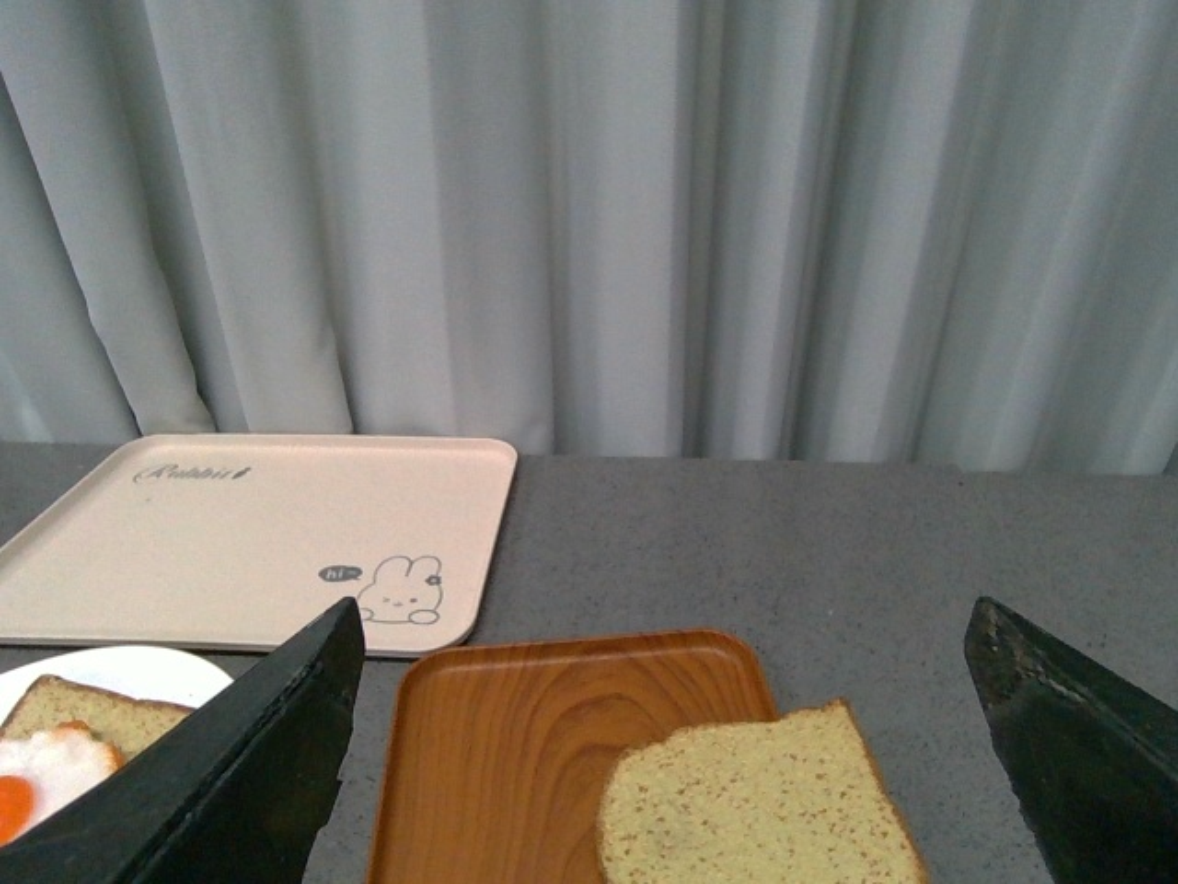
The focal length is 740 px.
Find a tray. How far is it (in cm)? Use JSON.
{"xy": [197, 542], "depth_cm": 58.1}
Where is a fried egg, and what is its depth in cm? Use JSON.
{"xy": [56, 765], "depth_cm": 36.3}
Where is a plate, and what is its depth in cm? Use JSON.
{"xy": [137, 671], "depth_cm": 43.6}
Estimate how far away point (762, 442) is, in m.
0.690
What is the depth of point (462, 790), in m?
0.391
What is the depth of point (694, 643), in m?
0.475
